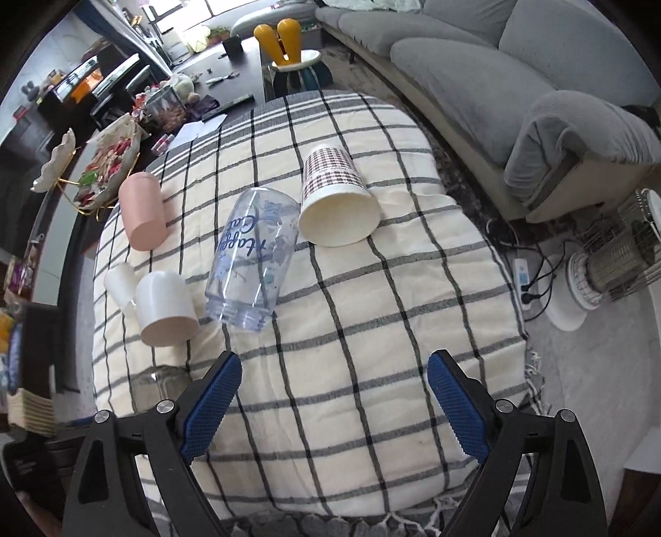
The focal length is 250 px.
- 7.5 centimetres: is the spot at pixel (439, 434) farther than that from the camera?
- yes
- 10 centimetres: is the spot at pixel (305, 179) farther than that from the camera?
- yes
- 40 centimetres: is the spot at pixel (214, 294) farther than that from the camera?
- no
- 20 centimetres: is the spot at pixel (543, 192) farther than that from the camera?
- yes
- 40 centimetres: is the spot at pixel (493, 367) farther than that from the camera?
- no
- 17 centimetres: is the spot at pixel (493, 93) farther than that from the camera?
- yes
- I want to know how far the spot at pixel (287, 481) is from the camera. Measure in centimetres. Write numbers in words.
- nineteen centimetres
